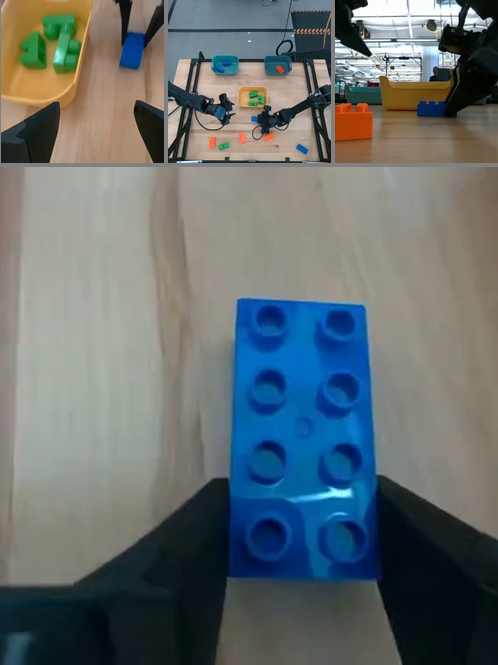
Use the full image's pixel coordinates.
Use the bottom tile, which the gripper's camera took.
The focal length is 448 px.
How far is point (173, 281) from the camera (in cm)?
12.5
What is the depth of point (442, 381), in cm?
12.3
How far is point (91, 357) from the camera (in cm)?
11.6
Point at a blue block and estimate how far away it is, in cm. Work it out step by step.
Position in the image: (303, 437)
Edge pixels: (305, 301), (305, 578)
Apparent span = 578 - 301 = 277 px
Physical span ~ 6.3 cm
Depth = focal length * physical span / apparent span = 448 * 6.3 / 277 = 10.2 cm
